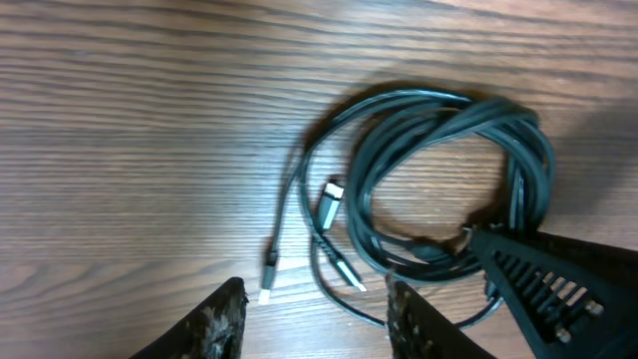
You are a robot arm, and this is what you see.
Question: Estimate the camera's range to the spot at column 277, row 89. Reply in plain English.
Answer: The spot at column 277, row 89 has a depth from the camera of 5.7 inches.

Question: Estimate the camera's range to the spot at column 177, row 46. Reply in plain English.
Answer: The spot at column 177, row 46 has a depth from the camera of 5.2 inches.

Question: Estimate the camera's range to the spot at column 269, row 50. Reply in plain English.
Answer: The spot at column 269, row 50 has a depth from the camera of 5.3 inches.

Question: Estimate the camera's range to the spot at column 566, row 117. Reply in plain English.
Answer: The spot at column 566, row 117 has a depth from the camera of 6.6 inches.

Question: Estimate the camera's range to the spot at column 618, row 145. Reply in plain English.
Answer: The spot at column 618, row 145 has a depth from the camera of 7.1 inches.

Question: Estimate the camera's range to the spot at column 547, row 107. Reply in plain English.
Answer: The spot at column 547, row 107 has a depth from the camera of 6.4 inches.

